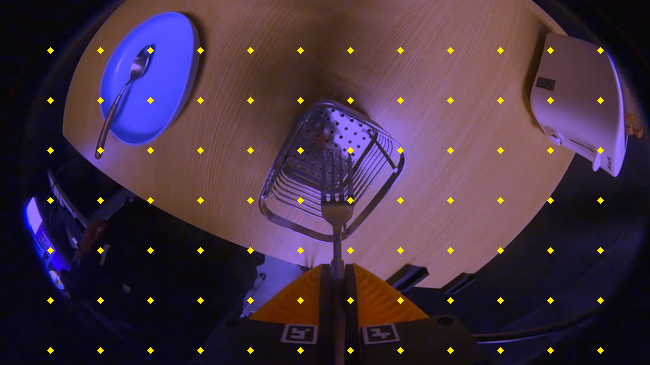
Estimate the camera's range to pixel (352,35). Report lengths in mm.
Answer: about 159 mm
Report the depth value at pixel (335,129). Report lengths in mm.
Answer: about 194 mm
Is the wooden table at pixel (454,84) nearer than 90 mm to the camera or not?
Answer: no
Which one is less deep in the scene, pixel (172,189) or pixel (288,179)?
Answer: pixel (288,179)
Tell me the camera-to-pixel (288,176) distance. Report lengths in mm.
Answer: about 225 mm
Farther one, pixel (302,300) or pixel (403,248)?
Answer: pixel (403,248)
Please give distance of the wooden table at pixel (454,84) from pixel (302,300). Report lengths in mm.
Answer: about 246 mm
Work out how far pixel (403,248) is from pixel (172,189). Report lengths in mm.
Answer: about 354 mm
